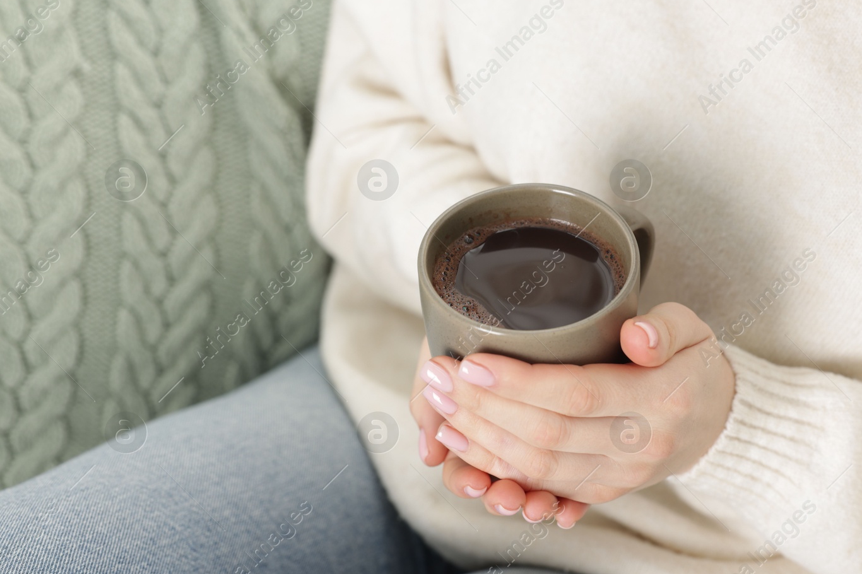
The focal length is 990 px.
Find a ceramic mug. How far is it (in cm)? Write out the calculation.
Position in the image: (553, 339)
Edges: (421, 296), (651, 254)
Size in pixels = sqrt((651 - 421)^2 + (296 - 254)^2) = 234 px
Real size: about 9.4 cm
Depth = focal length * real size / size in pixels = 990 * 9.4 / 234 = 39.8 cm
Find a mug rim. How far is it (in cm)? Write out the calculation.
Position in the image: (528, 187)
Edges: (417, 260), (639, 256)
Size in pixels = sqrt((639 - 417)^2 + (260 - 256)^2) = 222 px
Real size: about 8.7 cm
Depth = focal length * real size / size in pixels = 990 * 8.7 / 222 = 38.8 cm
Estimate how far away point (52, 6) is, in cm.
54.1
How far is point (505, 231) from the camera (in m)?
0.425
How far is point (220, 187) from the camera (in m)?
0.625
